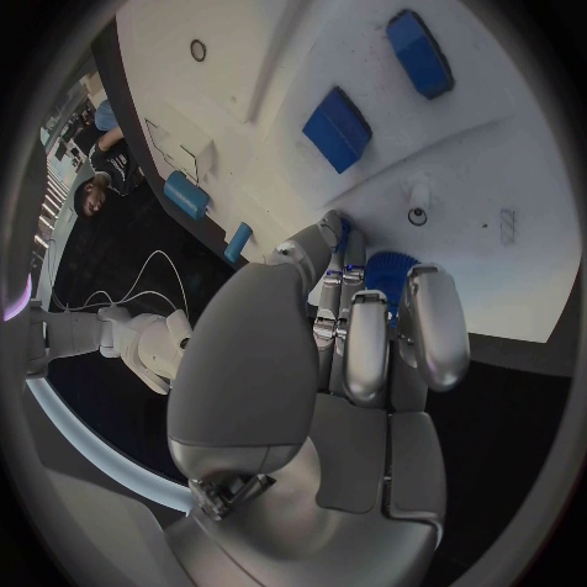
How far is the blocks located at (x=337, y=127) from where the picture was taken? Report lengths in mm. 46 mm
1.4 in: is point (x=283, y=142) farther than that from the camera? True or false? true
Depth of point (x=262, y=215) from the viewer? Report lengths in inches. 7 in
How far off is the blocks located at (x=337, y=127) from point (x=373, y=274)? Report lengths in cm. 10 cm
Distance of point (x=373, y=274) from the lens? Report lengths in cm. 13 cm
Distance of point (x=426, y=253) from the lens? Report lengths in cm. 9 cm
